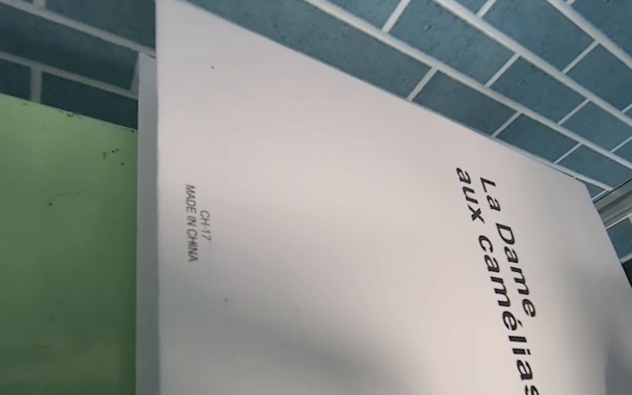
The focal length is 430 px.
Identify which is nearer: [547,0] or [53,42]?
[53,42]

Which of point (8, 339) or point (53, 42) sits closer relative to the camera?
point (8, 339)

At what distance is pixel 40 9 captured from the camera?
0.312 metres

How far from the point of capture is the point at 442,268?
16.1cm

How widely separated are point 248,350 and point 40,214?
0.073 meters

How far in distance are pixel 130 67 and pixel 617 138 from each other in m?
0.528

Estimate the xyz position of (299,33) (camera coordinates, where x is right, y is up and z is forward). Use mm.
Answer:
(-11, 108, 353)

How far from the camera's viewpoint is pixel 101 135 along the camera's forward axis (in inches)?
6.11

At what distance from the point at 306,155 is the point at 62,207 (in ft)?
0.248

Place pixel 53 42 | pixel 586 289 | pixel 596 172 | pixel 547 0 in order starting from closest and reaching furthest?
pixel 586 289, pixel 53 42, pixel 547 0, pixel 596 172

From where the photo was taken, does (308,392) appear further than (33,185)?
No

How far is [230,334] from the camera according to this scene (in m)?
0.100

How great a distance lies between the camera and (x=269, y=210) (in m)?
0.132

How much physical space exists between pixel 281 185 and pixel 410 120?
0.085 metres

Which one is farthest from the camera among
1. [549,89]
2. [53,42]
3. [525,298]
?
[549,89]

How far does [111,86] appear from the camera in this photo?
36.3cm

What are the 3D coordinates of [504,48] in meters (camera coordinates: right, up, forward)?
(0.161, 0.113, 0.394)

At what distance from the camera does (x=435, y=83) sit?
41.3 centimetres

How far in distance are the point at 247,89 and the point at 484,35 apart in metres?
0.290

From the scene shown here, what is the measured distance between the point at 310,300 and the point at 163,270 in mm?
41

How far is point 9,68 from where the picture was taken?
1.113ft

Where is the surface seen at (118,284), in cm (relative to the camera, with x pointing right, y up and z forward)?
(-5.8, -2.5, 12.8)

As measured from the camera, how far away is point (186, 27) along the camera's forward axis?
15.4cm
